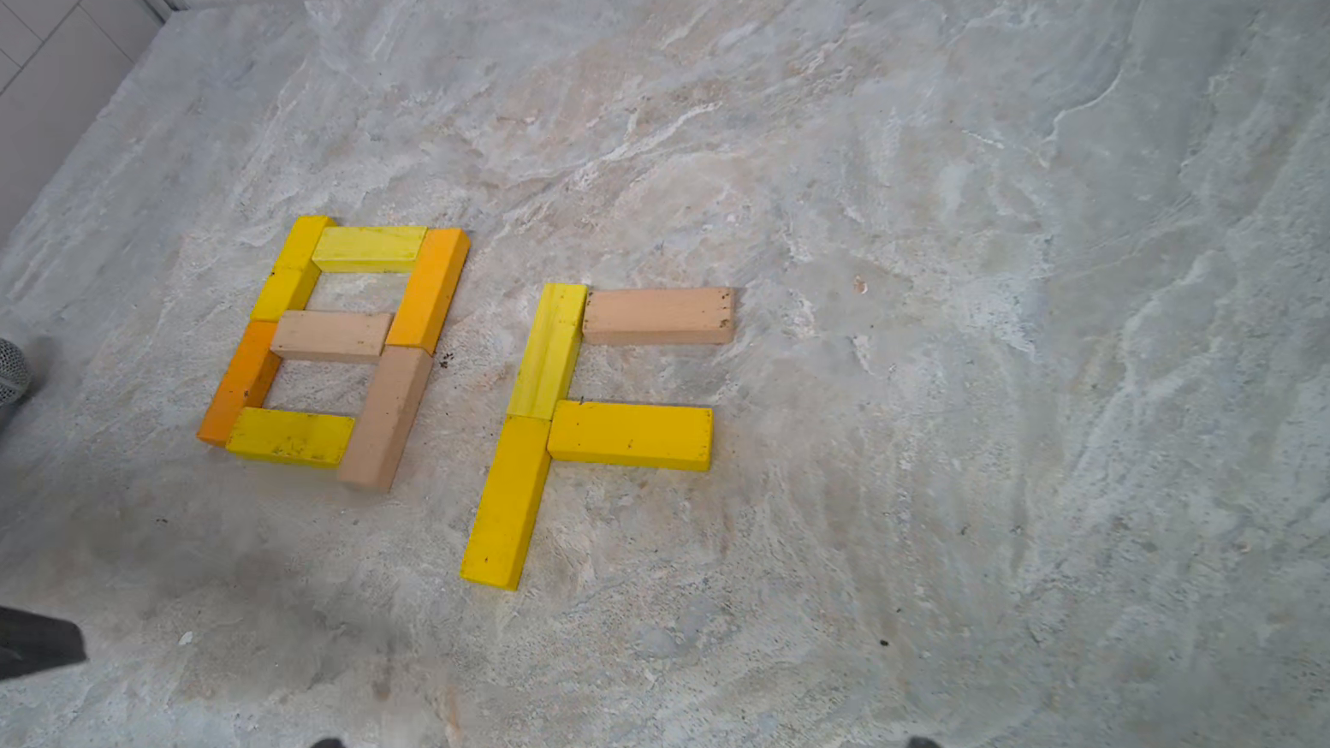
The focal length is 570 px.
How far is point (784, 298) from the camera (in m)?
0.352
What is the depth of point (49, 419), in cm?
45.4
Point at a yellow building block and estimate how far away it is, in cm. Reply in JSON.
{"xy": [557, 328], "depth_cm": 36.1}
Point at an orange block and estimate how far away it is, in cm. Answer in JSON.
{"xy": [255, 364], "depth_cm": 41.0}
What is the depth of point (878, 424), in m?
0.309
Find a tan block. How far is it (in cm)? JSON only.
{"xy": [369, 463], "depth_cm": 35.1}
